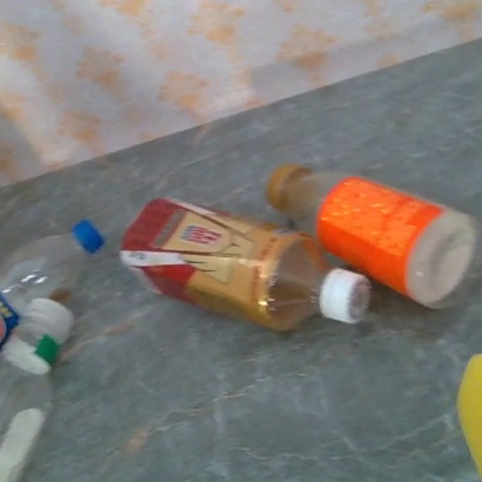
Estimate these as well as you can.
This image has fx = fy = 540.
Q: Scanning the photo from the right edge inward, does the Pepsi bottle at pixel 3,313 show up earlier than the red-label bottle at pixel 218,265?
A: no
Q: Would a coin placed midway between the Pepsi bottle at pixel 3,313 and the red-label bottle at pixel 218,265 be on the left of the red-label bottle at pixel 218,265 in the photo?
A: yes
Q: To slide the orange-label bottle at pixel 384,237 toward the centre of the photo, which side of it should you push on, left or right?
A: right
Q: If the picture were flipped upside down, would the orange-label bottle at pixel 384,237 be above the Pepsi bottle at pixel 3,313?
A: no
